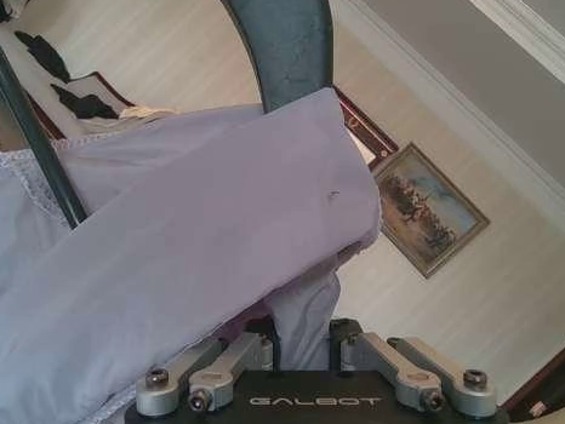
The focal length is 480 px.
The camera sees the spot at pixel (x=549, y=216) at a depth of 3.42 m.
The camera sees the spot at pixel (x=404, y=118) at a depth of 3.62 m.
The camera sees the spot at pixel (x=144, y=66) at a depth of 3.88 m.
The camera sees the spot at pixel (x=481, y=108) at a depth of 3.46 m.
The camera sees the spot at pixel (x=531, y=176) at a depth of 3.47 m.
